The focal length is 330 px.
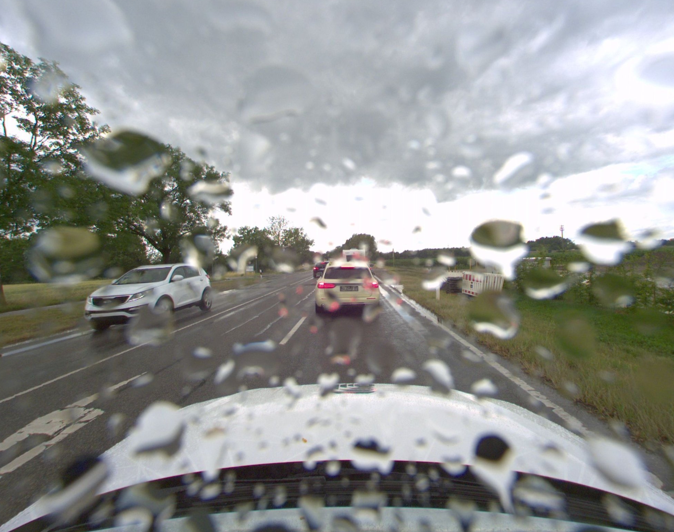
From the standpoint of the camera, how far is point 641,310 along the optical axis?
854cm

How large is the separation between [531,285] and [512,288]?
5.85 feet

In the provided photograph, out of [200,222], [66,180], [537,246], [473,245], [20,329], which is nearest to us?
[20,329]

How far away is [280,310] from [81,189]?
57.5 feet

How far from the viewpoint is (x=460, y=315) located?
311 inches

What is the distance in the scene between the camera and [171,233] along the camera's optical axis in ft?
93.7

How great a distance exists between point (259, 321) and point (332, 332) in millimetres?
1882

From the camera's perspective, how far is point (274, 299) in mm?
13488

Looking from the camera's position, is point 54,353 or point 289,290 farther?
point 289,290

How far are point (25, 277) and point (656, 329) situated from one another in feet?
309

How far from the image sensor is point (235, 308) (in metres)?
11.6

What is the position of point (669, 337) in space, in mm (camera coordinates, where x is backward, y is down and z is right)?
(-6726, 1431, 6773)

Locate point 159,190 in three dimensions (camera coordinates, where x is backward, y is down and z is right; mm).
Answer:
(-25945, -5754, -13763)

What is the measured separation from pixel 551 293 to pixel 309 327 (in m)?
9.58

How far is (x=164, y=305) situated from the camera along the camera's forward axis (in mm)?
8993

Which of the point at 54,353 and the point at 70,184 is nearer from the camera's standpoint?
the point at 54,353

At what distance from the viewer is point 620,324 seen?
804 cm

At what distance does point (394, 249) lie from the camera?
141 ft

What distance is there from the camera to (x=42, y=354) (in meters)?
6.30

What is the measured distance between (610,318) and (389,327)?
6090mm

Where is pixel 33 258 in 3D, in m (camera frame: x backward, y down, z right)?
(-68.76, -1.56, -61.66)

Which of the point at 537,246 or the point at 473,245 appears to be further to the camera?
the point at 473,245

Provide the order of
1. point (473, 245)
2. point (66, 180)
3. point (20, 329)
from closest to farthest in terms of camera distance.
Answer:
1. point (20, 329)
2. point (66, 180)
3. point (473, 245)
